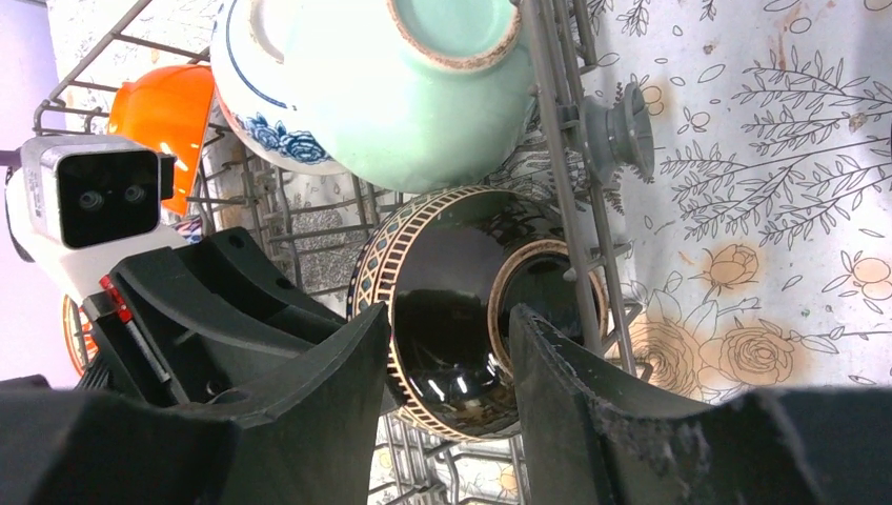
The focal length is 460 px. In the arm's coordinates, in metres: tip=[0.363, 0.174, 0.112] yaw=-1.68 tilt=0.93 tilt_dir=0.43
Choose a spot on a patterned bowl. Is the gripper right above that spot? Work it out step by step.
Patterned bowl: pixel (463, 257)
Spot straight below the gripper: (456, 310)
Error right in the picture ≈ -0.003 m
Error up in the picture ≈ 0.017 m
Picture right, in the arm's axes = (cos(yaw), sin(yaw)) = (cos(-1.68), sin(-1.68)) = (-0.109, -0.994)
Picture up, in the arm's axes = (-sin(yaw), cos(yaw)) = (0.994, -0.109)
Move = error right × picture right + error up × picture up = -0.003 × (-0.109, -0.994) + 0.017 × (0.994, -0.109) = (0.017, 0.001) m
Target = tip + move = (0.363, 0.174) + (0.017, 0.001) = (0.380, 0.175) m
Length of the move = √(0.017² + 0.001²) = 0.017 m
Lined up (within 0.02 m)? 0.017 < 0.02, so yes
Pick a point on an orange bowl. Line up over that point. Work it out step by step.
Orange bowl: pixel (159, 113)
Spot straight below the gripper: (456, 310)
Error right in the picture ≈ -0.250 m
Error up in the picture ≈ 0.098 m
Picture right, in the arm's axes = (cos(yaw), sin(yaw)) = (cos(-1.68), sin(-1.68)) = (-0.109, -0.994)
Picture up, in the arm's axes = (-sin(yaw), cos(yaw)) = (0.994, -0.109)
Move = error right × picture right + error up × picture up = -0.250 × (-0.109, -0.994) + 0.098 × (0.994, -0.109) = (0.125, 0.238) m
Target = tip + move = (0.363, 0.174) + (0.125, 0.238) = (0.488, 0.412) m
Length of the move = √(0.125² + 0.238²) = 0.269 m
Lined up before moving (within 0.02 m)? 0.269 ≥ 0.02, so no
